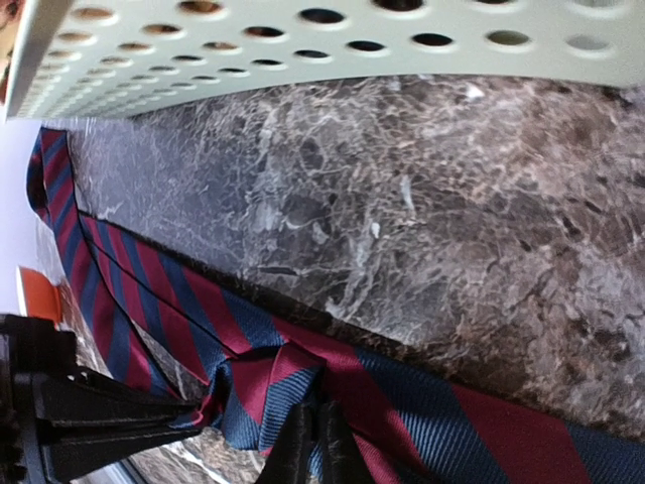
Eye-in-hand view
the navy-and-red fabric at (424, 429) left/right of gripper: right
